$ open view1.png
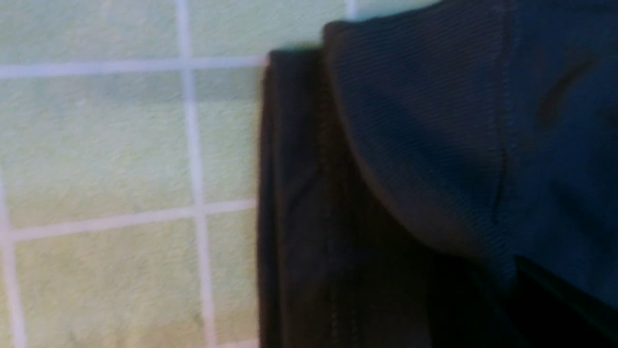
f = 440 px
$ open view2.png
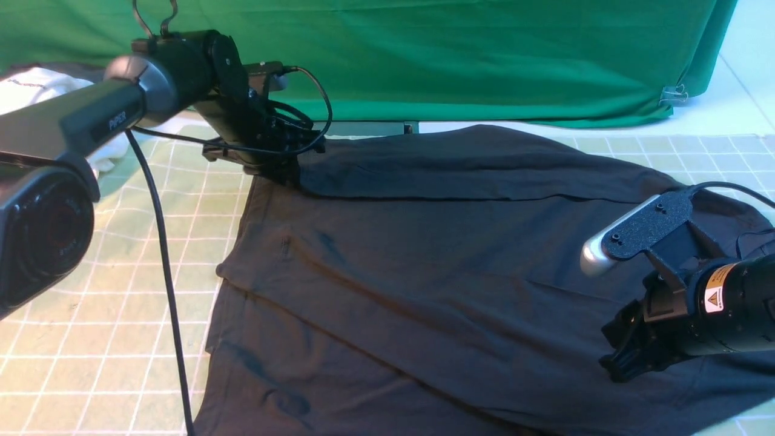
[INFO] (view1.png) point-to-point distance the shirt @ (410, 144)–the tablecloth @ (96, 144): 7.8 cm.
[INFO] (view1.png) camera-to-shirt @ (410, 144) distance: 11.6 cm.
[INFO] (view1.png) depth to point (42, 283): 10.1 cm.
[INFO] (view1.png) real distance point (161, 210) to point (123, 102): 2.7 cm.
